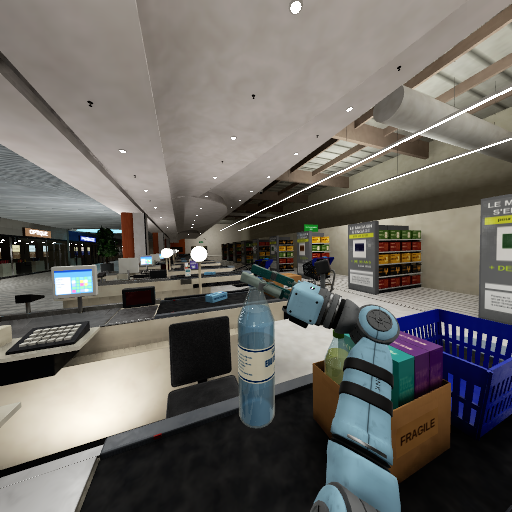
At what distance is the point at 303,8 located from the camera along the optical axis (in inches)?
76.70

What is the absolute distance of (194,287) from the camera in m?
3.79

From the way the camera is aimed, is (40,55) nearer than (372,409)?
No

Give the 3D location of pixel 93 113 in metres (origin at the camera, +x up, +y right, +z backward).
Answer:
(1.833, -2.090, -2.482)

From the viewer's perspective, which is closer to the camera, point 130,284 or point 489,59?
point 130,284

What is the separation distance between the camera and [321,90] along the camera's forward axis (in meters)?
2.98

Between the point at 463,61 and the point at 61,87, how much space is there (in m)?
12.04

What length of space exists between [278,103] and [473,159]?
1414.9 centimetres

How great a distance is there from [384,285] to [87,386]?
658.7 cm

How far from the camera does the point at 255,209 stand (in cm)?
2875.7

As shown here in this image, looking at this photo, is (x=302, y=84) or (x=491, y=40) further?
(x=491, y=40)

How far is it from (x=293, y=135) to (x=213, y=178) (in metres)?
2.97

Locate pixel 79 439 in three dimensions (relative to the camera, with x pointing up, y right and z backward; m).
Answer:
(-1.260, -1.212, -1.324)

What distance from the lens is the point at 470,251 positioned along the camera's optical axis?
5.23m

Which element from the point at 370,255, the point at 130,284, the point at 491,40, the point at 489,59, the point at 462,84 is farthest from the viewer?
the point at 462,84

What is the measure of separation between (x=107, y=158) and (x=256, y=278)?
15.590 feet

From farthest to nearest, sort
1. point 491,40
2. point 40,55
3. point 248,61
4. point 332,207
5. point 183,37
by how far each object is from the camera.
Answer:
point 332,207 → point 491,40 → point 248,61 → point 183,37 → point 40,55

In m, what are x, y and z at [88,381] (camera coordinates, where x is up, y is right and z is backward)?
(-0.868, -1.158, -1.334)

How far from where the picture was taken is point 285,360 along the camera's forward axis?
95.15 inches

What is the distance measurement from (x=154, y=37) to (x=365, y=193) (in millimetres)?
18641

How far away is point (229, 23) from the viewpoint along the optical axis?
205.6cm

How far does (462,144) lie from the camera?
7.22 m

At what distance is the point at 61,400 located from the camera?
4.211 feet
